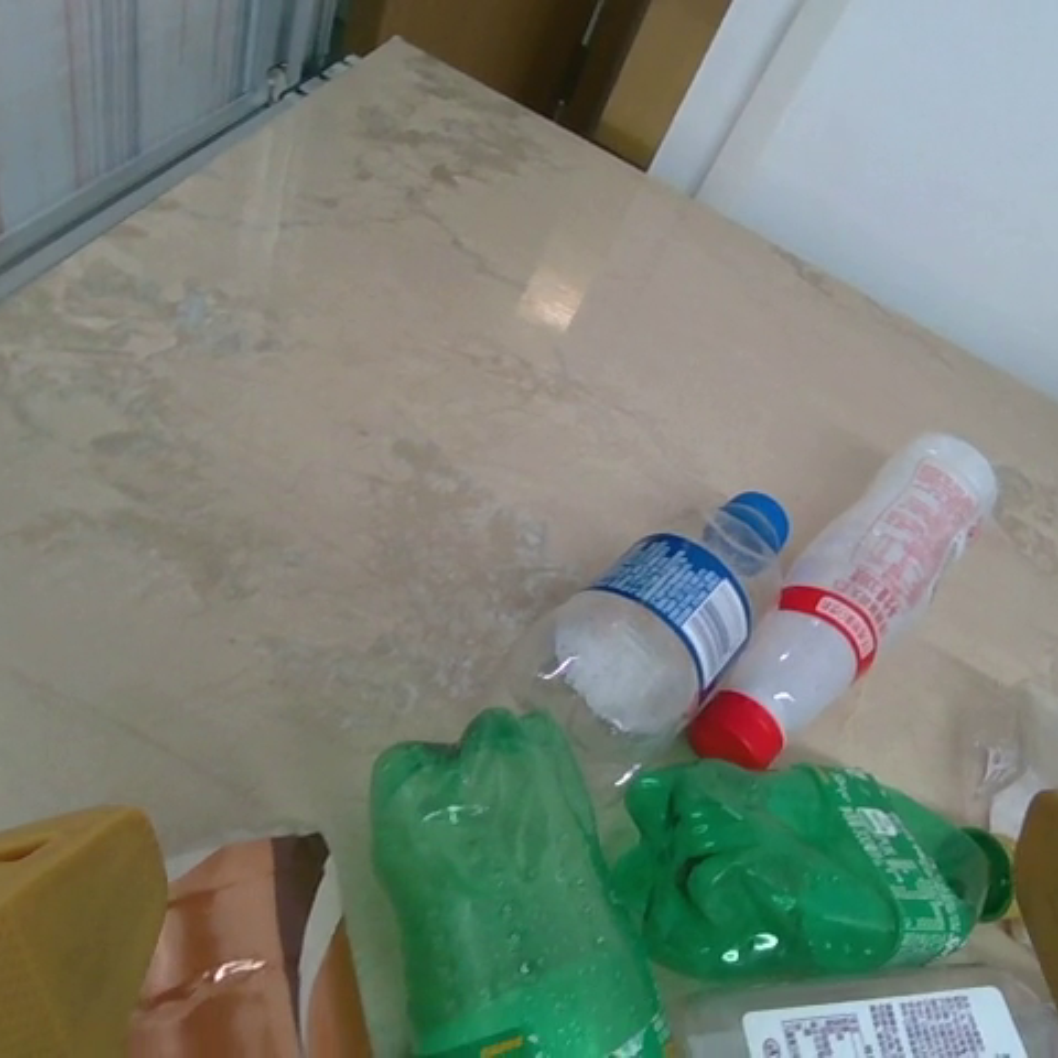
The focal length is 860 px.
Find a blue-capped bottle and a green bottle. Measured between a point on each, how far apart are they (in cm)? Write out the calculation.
Blue-capped bottle: pixel (622, 662), depth: about 26.0 cm
Green bottle: pixel (799, 871), depth: about 24.6 cm
Difference in the image plane: about 7.7 cm
Depth difference = 26.0 - 24.6 = 1.4 cm
Distance = sqrt(difference in the image plane^2 + depth difference^2) = sqrt(7.7^2 + 1.4^2) = 7.8 cm
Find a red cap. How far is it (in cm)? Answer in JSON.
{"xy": [737, 728], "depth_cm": 29.8}
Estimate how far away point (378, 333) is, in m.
0.39
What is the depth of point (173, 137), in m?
0.48
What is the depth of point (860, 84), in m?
0.55
